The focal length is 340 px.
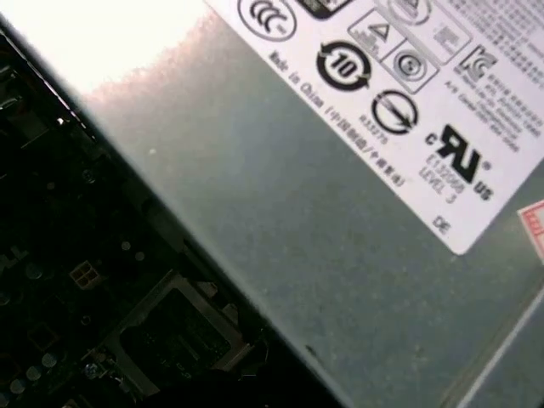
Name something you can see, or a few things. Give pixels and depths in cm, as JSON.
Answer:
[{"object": "grey power-supply box", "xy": [324, 237], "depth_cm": 3.6}]

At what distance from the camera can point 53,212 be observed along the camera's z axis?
166 mm

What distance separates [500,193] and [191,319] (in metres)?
0.154

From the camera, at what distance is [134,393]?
0.496 ft

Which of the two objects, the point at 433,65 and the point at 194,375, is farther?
the point at 194,375

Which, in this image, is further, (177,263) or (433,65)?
(177,263)

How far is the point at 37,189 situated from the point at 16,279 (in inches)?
1.72

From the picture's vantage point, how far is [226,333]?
144 mm

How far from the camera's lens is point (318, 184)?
37mm

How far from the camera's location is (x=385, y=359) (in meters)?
0.034

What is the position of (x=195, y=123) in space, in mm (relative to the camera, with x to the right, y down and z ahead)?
(-8, -9, 37)

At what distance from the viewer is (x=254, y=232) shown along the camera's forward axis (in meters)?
0.035

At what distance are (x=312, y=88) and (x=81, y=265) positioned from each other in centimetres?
15.2

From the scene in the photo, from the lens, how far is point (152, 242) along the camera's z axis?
0.564 feet

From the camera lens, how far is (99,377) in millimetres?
151

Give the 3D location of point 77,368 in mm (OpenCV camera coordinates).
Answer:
(-88, 73, 151)

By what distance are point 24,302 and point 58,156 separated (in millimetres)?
71
